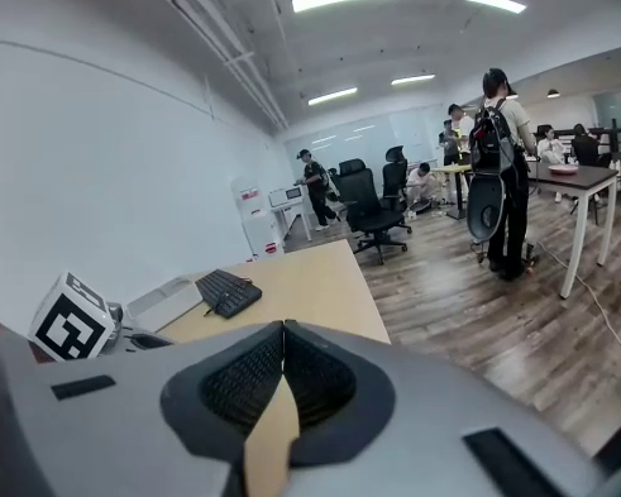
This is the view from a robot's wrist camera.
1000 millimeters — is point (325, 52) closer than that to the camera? No
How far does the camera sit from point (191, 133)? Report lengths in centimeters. 130.2 centimeters
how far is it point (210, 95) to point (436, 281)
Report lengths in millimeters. 3051 millimeters
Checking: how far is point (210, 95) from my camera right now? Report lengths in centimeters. 164.4 centimeters
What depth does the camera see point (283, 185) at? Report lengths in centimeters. 466.3 centimeters
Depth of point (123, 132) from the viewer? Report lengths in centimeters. 65.0 centimeters
